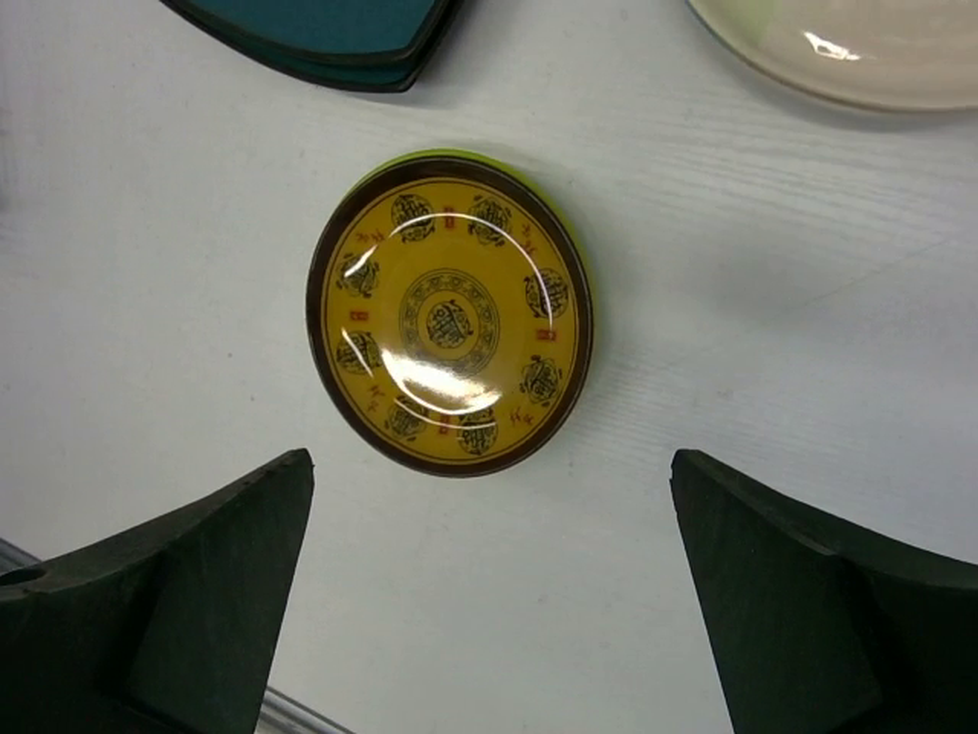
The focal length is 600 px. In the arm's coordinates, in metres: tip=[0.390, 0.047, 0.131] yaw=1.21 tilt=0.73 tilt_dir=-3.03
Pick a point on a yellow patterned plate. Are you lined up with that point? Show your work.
Yellow patterned plate: pixel (448, 314)
Going straight down, the gripper lands at: (606, 361)
Gap right in the image ~ -0.075 m
Gap up in the image ~ 0.021 m
Image right, in the arm's axes = (cos(yaw), sin(yaw)) = (cos(1.21), sin(1.21)) = (0.353, 0.936)
Image up, in the arm's axes = (-sin(yaw), cos(yaw)) = (-0.936, 0.353)
Move = gap right * image right + gap up * image up = -0.075 * (0.353, 0.936) + 0.021 * (-0.936, 0.353) = (-0.046, -0.063) m
New position = tip + move = (0.390, 0.047) + (-0.046, -0.063) = (0.344, -0.016) m
Distance to move = sqrt((-0.046)**2 + (-0.063)**2) = 0.078 m
Lined up (within 0.02 m)? 0.078 >= 0.02, so no
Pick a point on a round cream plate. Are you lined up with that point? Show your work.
Round cream plate: pixel (856, 46)
Going straight down, the gripper lands at: (606, 361)
Gap right in the image ~ 0.088 m
Gap up in the image ~ 0.123 m
Image right, in the arm's axes = (cos(yaw), sin(yaw)) = (cos(1.21), sin(1.21)) = (0.353, 0.936)
Image up, in the arm's axes = (-sin(yaw), cos(yaw)) = (-0.936, 0.353)
Move = gap right * image right + gap up * image up = 0.088 * (0.353, 0.936) + 0.123 * (-0.936, 0.353) = (-0.084, 0.126) m
New position = tip + move = (0.390, 0.047) + (-0.084, 0.126) = (0.306, 0.173) m
Distance to move = sqrt((-0.084)**2 + 0.126**2) = 0.151 m
Lined up (within 0.02 m)? 0.151 >= 0.02, so no
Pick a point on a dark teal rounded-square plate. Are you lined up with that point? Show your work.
Dark teal rounded-square plate: pixel (314, 31)
Going straight down, the gripper lands at: (606, 361)
Gap right in the image ~ -0.129 m
Gap up in the image ~ 0.148 m
Image right, in the arm's axes = (cos(yaw), sin(yaw)) = (cos(1.21), sin(1.21)) = (0.353, 0.936)
Image up, in the arm's axes = (-sin(yaw), cos(yaw)) = (-0.936, 0.353)
Move = gap right * image right + gap up * image up = -0.129 * (0.353, 0.936) + 0.148 * (-0.936, 0.353) = (-0.184, -0.069) m
New position = tip + move = (0.390, 0.047) + (-0.184, -0.069) = (0.206, -0.022) m
Distance to move = sqrt((-0.184)**2 + (-0.069)**2) = 0.197 m
Lined up (within 0.02 m)? 0.197 >= 0.02, so no
